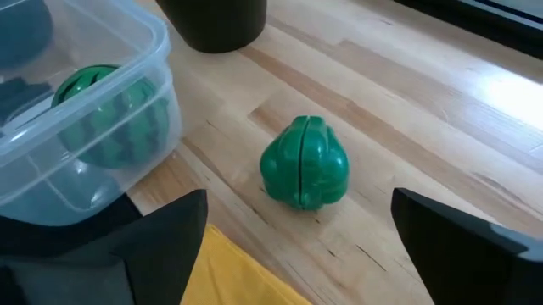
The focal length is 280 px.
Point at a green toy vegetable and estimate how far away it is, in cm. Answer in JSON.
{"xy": [303, 173], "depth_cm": 13.6}
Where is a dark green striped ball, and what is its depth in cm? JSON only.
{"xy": [103, 119], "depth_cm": 12.6}
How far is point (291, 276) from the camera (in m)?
0.150
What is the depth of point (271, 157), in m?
0.146
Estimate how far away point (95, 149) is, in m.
0.132
